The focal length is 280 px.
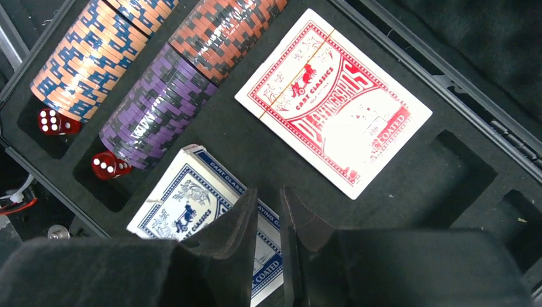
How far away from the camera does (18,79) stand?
17.5 cm

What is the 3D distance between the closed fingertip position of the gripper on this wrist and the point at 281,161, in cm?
2.3

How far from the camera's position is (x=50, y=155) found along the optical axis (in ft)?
0.585

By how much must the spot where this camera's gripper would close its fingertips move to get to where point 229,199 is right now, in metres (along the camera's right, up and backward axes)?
(-0.022, -0.005, -0.007)

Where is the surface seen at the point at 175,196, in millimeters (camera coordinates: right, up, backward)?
(-57, -24, -163)

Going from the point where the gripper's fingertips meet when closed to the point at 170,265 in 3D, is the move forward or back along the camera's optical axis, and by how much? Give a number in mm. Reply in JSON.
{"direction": "back", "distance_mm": 107}

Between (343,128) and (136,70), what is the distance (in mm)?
128

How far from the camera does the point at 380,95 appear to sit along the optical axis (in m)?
0.152

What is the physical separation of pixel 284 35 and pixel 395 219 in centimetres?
13.5

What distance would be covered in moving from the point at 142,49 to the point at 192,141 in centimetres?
6.3

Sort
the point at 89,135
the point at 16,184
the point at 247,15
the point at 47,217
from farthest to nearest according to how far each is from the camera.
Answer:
the point at 47,217
the point at 16,184
the point at 89,135
the point at 247,15

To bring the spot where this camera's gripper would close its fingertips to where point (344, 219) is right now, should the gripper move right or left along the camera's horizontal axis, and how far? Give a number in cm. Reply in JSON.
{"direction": "right", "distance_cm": 4.5}

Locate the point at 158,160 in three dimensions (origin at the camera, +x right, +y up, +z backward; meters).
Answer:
(-0.070, -0.003, -0.171)

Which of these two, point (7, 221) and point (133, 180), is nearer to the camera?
point (133, 180)

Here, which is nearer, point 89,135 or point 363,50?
point 363,50

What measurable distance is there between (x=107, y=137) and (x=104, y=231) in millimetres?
66

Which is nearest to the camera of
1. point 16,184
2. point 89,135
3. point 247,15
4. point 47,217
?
point 247,15

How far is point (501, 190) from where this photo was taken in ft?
0.511

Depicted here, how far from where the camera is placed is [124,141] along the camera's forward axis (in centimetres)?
15.4

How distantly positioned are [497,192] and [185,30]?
0.196 m

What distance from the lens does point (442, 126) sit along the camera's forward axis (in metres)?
0.155

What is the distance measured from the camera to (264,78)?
15.7cm

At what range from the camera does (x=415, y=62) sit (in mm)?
154

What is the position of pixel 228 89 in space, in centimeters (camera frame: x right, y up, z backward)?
(-2.6, 3.9, -16.4)

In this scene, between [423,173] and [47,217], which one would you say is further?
[47,217]

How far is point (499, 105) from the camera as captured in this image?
0.155 meters

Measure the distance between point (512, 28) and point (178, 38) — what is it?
0.584 feet
